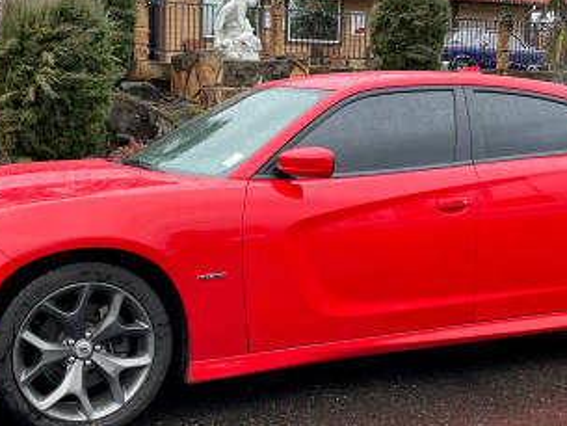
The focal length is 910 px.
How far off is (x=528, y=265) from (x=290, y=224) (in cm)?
133

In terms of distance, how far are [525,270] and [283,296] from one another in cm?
132

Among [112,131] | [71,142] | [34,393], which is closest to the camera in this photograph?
[34,393]

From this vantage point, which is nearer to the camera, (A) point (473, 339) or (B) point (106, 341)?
(B) point (106, 341)

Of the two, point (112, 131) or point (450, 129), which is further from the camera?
point (112, 131)

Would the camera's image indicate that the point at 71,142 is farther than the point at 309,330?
Yes

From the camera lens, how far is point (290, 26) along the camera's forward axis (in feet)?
79.0

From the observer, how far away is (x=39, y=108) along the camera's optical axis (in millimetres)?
9662

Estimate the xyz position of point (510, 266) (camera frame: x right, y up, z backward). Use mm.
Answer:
(1106, -262, -4452)

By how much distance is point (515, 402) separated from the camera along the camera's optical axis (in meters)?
4.29

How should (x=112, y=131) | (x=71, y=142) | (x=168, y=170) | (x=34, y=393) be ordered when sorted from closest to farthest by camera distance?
(x=34, y=393)
(x=168, y=170)
(x=71, y=142)
(x=112, y=131)

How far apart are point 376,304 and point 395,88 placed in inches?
42.6

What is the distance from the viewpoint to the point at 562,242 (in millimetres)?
4574

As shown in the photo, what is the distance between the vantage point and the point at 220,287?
12.5 ft

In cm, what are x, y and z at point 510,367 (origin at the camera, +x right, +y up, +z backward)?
(119, -81, -481)

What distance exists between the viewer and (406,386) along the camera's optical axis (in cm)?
448

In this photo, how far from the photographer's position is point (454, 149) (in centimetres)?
444

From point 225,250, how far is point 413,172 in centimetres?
103

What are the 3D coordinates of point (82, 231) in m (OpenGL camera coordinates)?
(-0.80, -0.07, -3.59)

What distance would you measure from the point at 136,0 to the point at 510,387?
486 inches

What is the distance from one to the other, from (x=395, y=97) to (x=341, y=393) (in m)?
1.45

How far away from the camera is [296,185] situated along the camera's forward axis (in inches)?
158

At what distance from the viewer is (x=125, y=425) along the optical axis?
3748 millimetres
